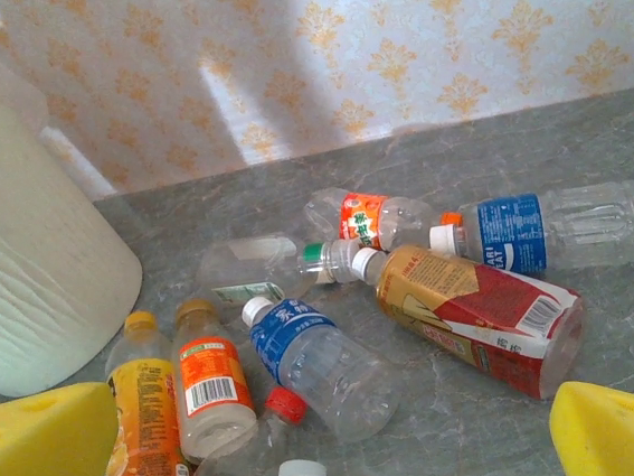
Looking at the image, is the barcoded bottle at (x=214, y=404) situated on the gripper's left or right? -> left
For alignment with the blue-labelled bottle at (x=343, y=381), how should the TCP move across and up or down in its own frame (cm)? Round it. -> 1 centimeter right / 14 centimeters down
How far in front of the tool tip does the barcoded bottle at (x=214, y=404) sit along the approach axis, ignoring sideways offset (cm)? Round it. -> approx. 17 centimeters
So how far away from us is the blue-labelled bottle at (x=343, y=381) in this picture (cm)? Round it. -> approx. 29 centimeters
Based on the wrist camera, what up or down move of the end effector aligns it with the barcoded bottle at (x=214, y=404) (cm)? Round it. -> 18 centimeters down
